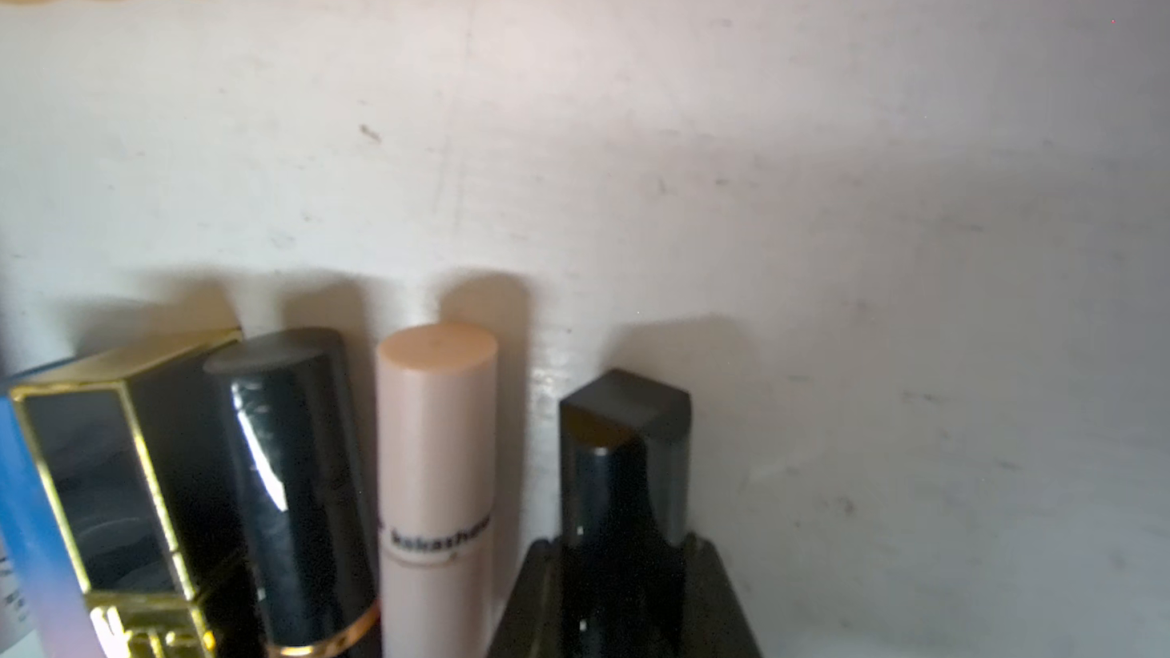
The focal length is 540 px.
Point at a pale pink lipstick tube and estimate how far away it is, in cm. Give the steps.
Location: (433, 361)
Edge pixels: (379, 535), (492, 535)
Apparent size = 492 - 379 = 113 px
True size ≈ 1.8 cm
Distance = focal length × true size / apparent size = 540 × 1.8 / 113 = 8.6 cm
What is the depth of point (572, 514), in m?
0.08
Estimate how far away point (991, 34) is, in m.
0.07
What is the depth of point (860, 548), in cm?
9.1
